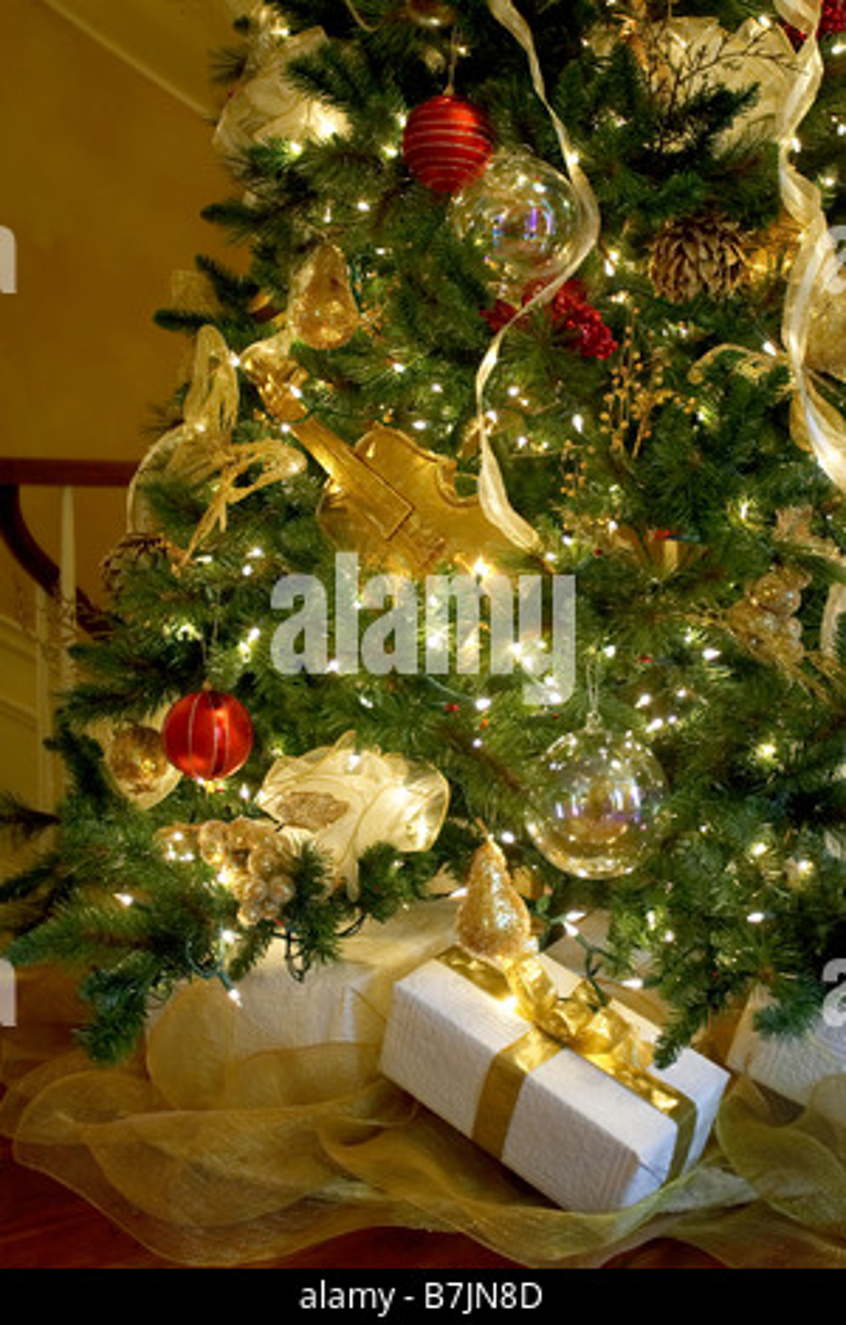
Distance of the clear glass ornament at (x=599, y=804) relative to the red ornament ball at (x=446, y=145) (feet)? 1.6 ft
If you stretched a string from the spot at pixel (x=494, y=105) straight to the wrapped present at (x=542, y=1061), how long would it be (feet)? 2.3 ft
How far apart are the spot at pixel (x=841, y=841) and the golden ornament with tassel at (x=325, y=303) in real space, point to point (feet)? 1.8 ft
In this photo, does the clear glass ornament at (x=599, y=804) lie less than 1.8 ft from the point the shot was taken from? no
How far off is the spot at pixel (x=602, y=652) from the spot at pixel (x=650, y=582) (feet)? 0.3 ft
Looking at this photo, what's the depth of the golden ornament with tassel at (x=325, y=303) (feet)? 4.4 ft
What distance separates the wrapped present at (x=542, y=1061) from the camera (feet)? 4.3 ft
